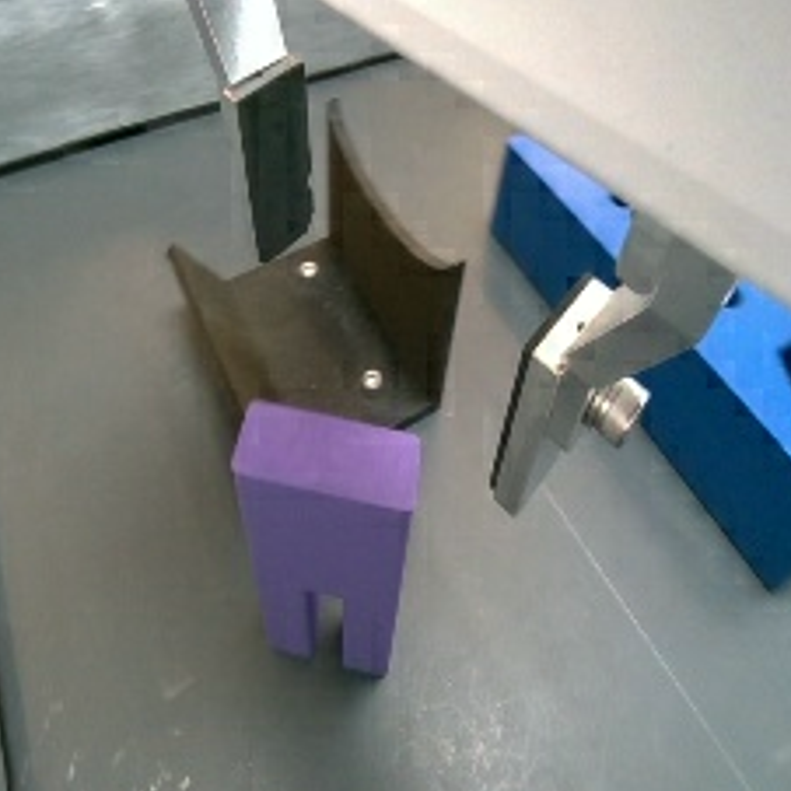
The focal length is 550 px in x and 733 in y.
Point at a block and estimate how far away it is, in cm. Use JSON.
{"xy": [330, 505], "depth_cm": 15.5}
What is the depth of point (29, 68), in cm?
37.7
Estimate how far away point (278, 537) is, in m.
0.173
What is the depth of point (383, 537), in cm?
16.1
